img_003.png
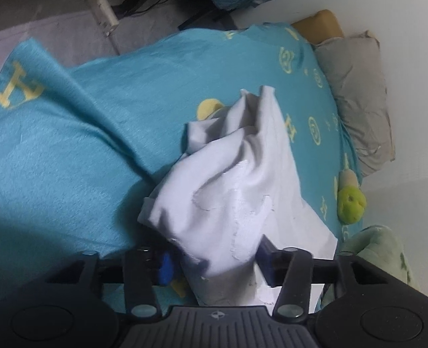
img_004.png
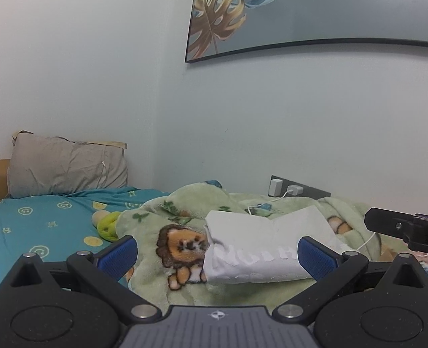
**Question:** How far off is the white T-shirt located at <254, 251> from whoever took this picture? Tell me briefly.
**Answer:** Around 39.9 centimeters.

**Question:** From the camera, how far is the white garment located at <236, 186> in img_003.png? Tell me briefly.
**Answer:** The white garment located at <236, 186> in img_003.png sits about 14.4 centimeters away.

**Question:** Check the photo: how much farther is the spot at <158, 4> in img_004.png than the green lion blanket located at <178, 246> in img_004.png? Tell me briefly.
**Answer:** Around 88.9 centimeters, I think.

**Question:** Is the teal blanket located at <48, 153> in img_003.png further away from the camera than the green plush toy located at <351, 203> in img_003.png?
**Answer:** No.

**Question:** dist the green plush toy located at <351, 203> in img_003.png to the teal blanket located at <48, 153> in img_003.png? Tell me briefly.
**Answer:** Looks like 77.5 centimeters.

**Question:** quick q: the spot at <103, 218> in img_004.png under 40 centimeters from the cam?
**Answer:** No.

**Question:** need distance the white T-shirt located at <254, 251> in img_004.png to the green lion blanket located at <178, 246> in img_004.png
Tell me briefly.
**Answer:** Somewhere around 19.5 centimeters.

